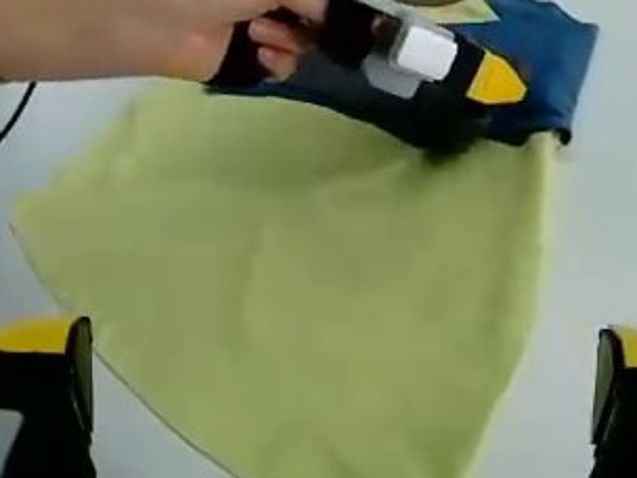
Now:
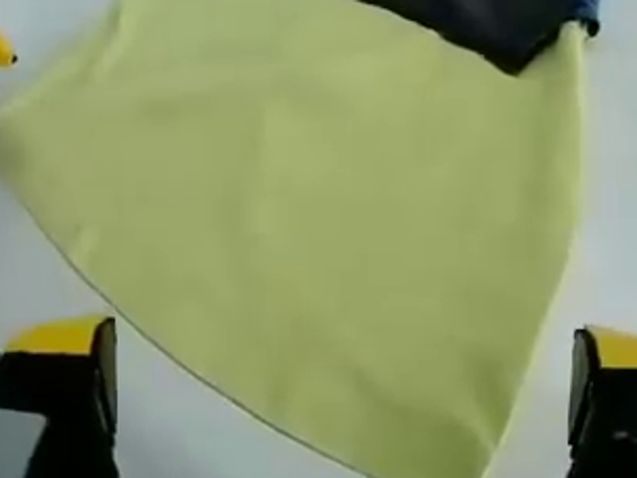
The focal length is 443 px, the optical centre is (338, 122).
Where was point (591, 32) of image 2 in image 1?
[564, 141]
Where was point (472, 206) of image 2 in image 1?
[436, 313]
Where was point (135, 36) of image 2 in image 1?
[148, 141]
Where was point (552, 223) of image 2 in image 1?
[508, 327]
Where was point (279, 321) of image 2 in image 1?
[267, 407]
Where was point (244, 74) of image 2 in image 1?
[244, 187]
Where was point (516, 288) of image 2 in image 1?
[470, 385]
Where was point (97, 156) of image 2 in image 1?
[115, 254]
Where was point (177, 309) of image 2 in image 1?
[182, 392]
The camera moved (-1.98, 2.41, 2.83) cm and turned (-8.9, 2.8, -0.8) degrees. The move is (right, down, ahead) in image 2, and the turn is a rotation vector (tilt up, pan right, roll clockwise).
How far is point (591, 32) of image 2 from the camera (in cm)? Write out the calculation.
Same point in image 1: (564, 141)
Lens distortion: too large to triangulate
Estimated depth: about 21.9 cm
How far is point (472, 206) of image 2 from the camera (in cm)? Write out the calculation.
Same point in image 1: (436, 313)
Lens distortion: too large to triangulate
Estimated depth: about 17.2 cm
